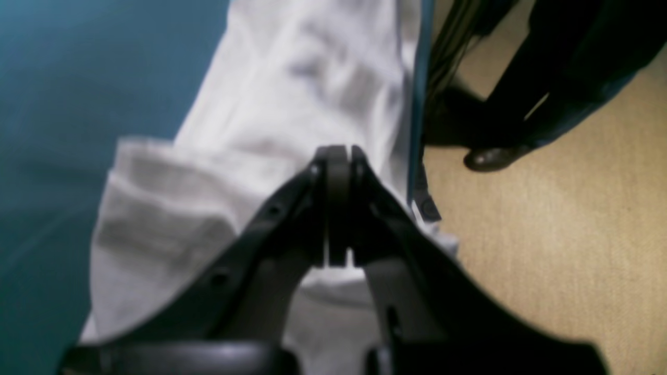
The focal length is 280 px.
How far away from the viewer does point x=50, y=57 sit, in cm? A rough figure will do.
Somewhere near 24 centimetres.

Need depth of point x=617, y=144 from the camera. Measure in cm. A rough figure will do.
I'd say 112 centimetres.

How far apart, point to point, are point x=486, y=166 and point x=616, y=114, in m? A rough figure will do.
Just about 0.67 metres.

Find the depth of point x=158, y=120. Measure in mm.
Around 234 millimetres.

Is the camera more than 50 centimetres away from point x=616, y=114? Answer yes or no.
yes

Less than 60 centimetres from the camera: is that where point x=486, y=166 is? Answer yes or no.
no

